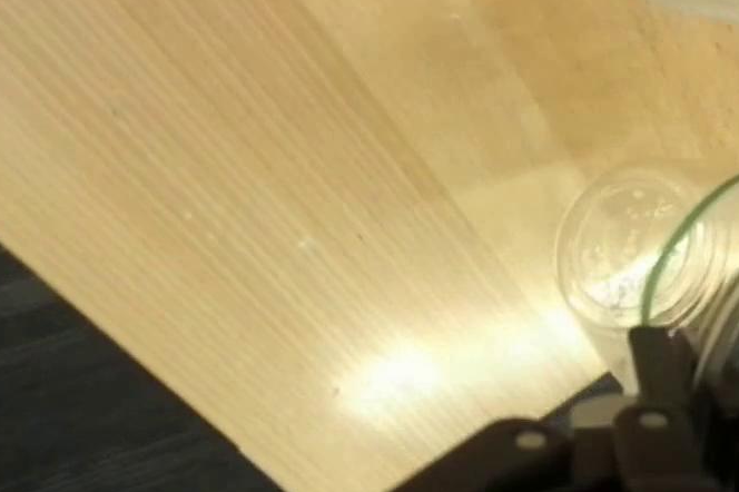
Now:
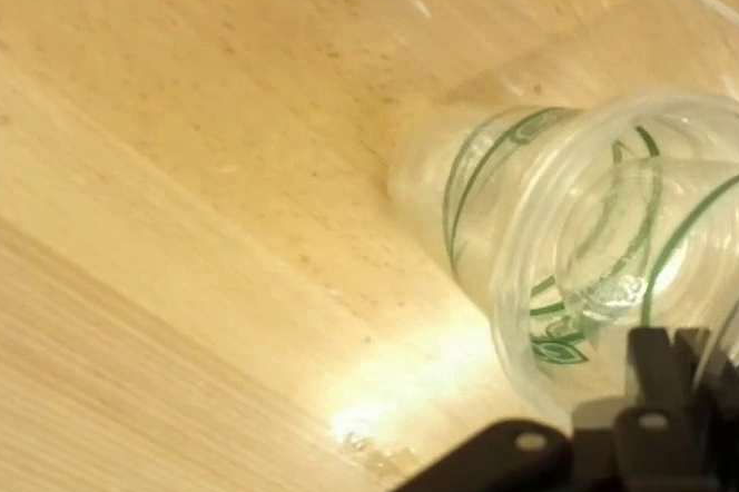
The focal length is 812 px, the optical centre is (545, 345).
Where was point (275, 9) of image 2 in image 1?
out of view
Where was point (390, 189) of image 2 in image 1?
out of view
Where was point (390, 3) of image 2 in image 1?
out of view
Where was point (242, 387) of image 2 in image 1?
[284, 0]
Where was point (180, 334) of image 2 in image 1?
out of view
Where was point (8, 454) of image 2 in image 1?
out of view
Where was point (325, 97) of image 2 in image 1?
out of view
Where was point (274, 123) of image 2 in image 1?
out of view
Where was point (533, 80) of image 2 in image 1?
out of view
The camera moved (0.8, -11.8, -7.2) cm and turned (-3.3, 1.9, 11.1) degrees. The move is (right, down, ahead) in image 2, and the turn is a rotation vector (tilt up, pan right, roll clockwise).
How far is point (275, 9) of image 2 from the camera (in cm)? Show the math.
Match in image 1: out of view, so can't triangulate
Depth ≈ 26.1 cm
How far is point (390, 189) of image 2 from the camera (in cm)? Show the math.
Match in image 1: out of view, so can't triangulate
Depth ≈ 29.8 cm
